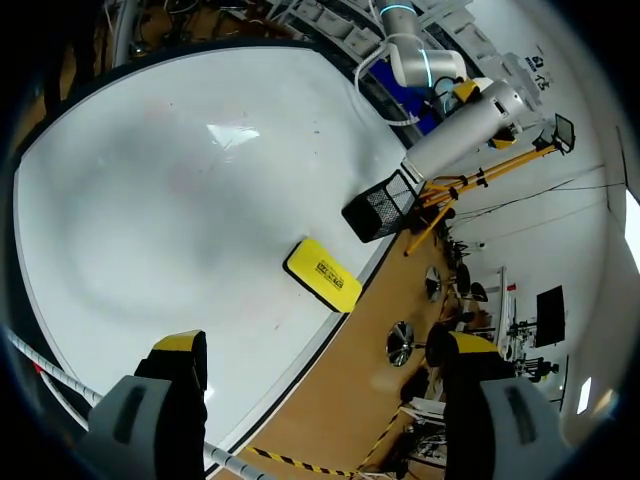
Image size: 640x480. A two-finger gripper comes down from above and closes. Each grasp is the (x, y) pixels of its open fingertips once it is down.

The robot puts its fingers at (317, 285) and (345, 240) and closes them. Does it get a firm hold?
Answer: No

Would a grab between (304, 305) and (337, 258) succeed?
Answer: Yes

